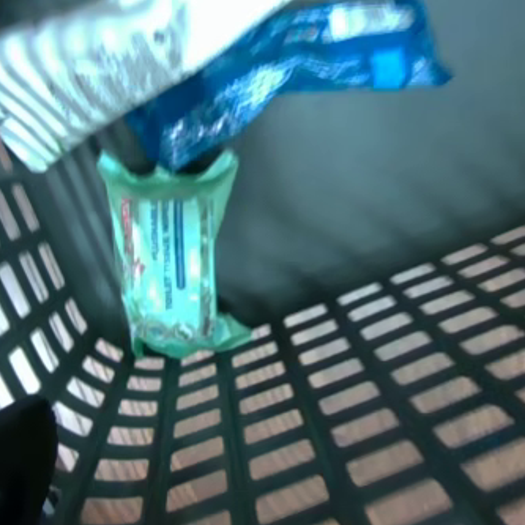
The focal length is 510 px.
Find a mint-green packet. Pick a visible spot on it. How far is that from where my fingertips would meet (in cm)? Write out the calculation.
Where the fingertips would meet: at (294, 425), depth: about 9.5 cm
Mint-green packet: at (166, 208), depth: about 27.9 cm
Ahead = object depth - fingertip depth = 27.9 - 9.5 = 18.4 cm
Right of the fingertips: about -7.2 cm
Down from the fingertips: about -5.3 cm
Straight-line distance = sqrt(ahead^2 + right^2 + down^2) = sqrt(18.4^2 + (-7.2)^2 + (-5.3)^2) = 20.5 cm
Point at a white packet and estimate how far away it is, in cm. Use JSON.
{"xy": [54, 74], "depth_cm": 25.7}
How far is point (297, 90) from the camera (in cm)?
29.5
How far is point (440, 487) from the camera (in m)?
0.17
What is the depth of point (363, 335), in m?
0.28
